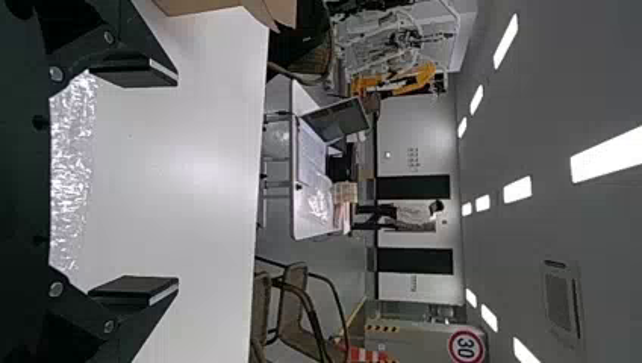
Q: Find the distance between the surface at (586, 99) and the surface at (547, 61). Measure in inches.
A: 41.1 inches.
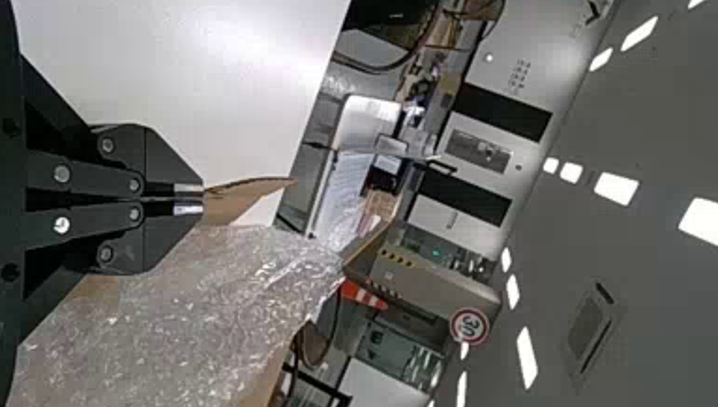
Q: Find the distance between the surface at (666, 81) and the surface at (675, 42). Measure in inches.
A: 26.3 inches.
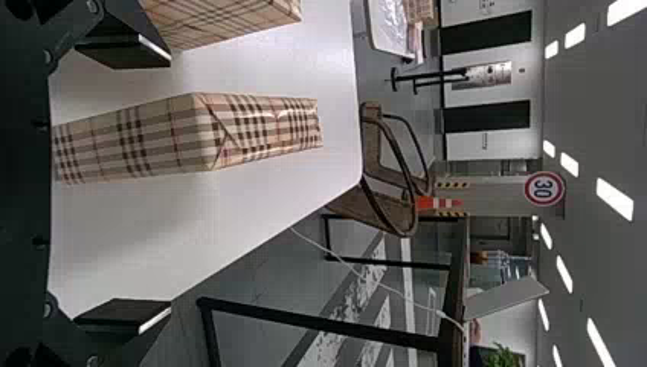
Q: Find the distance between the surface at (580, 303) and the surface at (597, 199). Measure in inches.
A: 82.3 inches.
